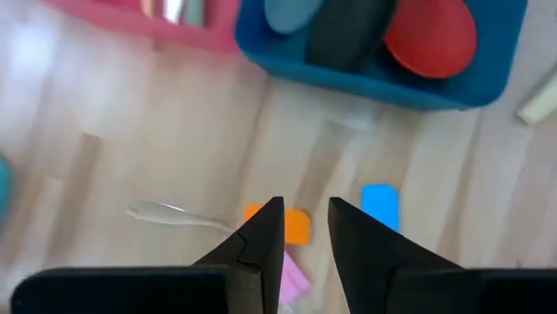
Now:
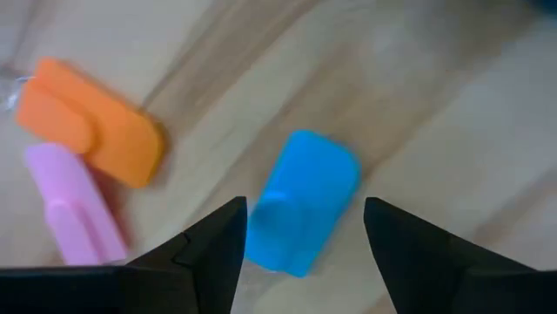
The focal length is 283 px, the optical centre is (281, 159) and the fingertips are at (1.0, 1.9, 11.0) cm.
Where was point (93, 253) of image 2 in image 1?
[293, 286]
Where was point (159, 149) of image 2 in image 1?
[309, 221]
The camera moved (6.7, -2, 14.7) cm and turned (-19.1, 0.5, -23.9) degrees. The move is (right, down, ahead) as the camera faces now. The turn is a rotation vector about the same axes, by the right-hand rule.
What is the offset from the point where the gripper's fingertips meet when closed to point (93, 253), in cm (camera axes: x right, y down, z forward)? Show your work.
Same point in image 1: (293, 286)
Lens distortion: small
With the camera's turn undone = (293, 286) rotated by (19.1, -0.5, 23.9) degrees = (260, 181)
Disparity in x = 260 − 93 = 167 px
Pixels from centre = 260 − 281 = -21 px
Depth = (focal length × move right − pixels from centre × move ahead) / disparity = (283 × 6.7 − (-21) × 14.7) / 167 = (1896.1 − (-308.7)) / 167 = 2204.8 / 167 = 13.2 cm
Right of the camera = (x − centre x) × depth / focal length = (93 − 281) × 13.2 / 283 = -8.8 cm
Down from the camera = (y − centre y) × depth / focal length = (253 − 159) × 13.2 / 283 = 4.4 cm
From the fingertips = (right, down, depth) − fingertips = (-8.8, 4.4, 13.2) − (1.0, 1.9, 11.0) = (-9.8, 2.5, 2.2) cm
If I closed now, would that point be between the fingertips? no
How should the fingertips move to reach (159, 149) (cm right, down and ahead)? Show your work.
Same point in image 1: (309, 221)
Lens distortion: small
With the camera's turn undone = (309, 221) rotated by (19.1, -0.5, 23.9) degrees = (298, 134)
Disparity in x = 298 − 159 = 139 px
Pixels from centre = 298 − 281 = 17 px
Depth = (focal length × move right − pixels from centre × move ahead) / disparity = (283 × 6.7 − 17 × 14.7) / 139 = (1896.1 − 249.9) / 139 = 1646.2 / 139 = 11.8 cm
Right of the camera = (x − centre x) × depth / focal length = (159 − 281) × 11.8 / 283 = -5.1 cm
Down from the camera = (y − centre y) × depth / focal length = (149 − 159) × 11.8 / 283 = -0.4 cm
From the fingertips = (right, down, depth) − fingertips = (-5.1, -0.4, 11.8) − (1.0, 1.9, 11.0) = (-6.1, -2.3, 0.8) cm
If I closed now, would that point be between the fingertips? no
